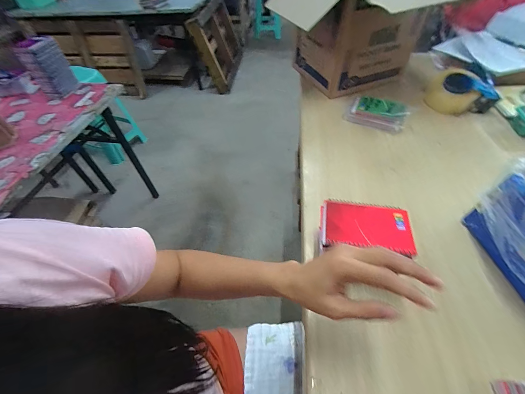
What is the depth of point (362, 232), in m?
0.377
